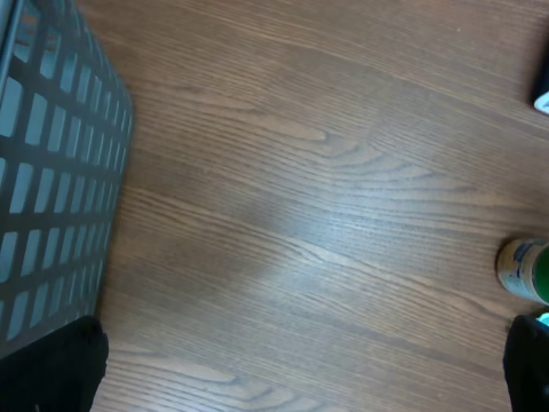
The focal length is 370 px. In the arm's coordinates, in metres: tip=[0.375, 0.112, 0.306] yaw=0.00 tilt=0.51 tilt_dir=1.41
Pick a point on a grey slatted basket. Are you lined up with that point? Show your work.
Grey slatted basket: at (28, 107)
Where the gripper would land: (260, 251)
Error right in the picture ≈ -0.115 m
Error up in the picture ≈ 0.083 m
Picture right, in the arm's axes = (cos(yaw), sin(yaw)) = (cos(0.00), sin(0.00)) = (1.000, 0.000)
Picture up, in the arm's axes = (-sin(yaw), cos(yaw)) = (0.000, 1.000)
Move = error right × picture right + error up × picture up = -0.115 × (1.000, 0.000) + 0.083 × (0.000, 1.000) = (-0.115, 0.083) m
Target = tip + move = (0.375, 0.112) + (-0.115, 0.083) = (0.260, 0.195) m
Distance to move = √((-0.115)² + 0.083²) = 0.142 m
Lined up (within 0.02 m)? 0.142 ≥ 0.02, so no
